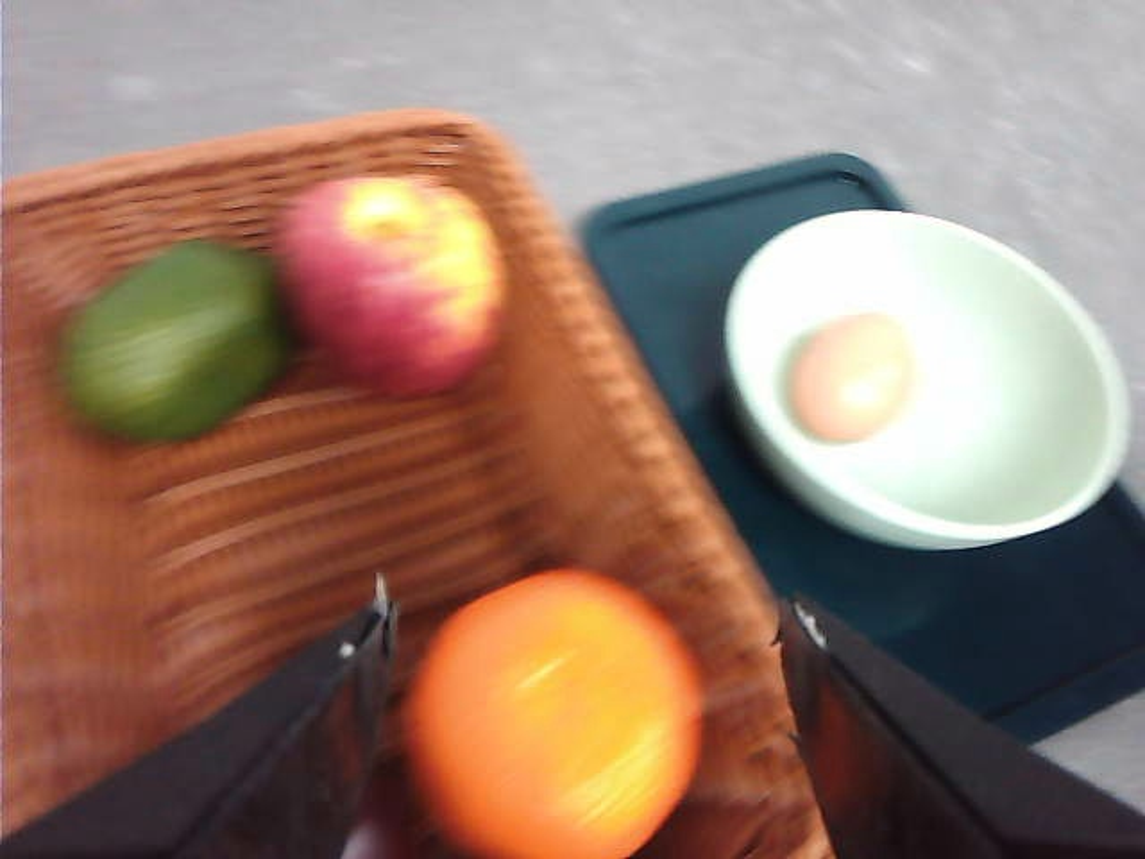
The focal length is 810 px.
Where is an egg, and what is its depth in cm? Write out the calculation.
Pixel: (852, 374)
Endpoints: (851, 315), (851, 441)
Span in pixels = 441 − 315 = 126 px
Physical span ≈ 5.5 cm
Distance from the camera = focal length × physical span ÷ span in pixels = 810 × 5.5 ÷ 126 = 35.4 cm
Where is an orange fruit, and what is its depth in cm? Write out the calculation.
Pixel: (555, 702)
Endpoints: (405, 714), (698, 714)
Span in pixels = 698 − 405 = 293 px
Physical span ≈ 7.9 cm
Distance from the camera = focal length × physical span ÷ span in pixels = 810 × 7.9 ÷ 293 = 21.8 cm
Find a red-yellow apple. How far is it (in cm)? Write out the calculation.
Pixel: (390, 260)
Endpoints: (390, 178), (390, 394)
Span in pixels = 394 − 178 = 216 px
Physical span ≈ 7.5 cm
Distance from the camera = focal length × physical span ÷ span in pixels = 810 × 7.5 ÷ 216 = 28.1 cm
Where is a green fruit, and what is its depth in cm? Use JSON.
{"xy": [181, 340], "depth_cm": 25.8}
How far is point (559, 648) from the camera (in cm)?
21.2
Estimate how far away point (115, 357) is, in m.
0.251
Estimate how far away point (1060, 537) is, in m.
0.329
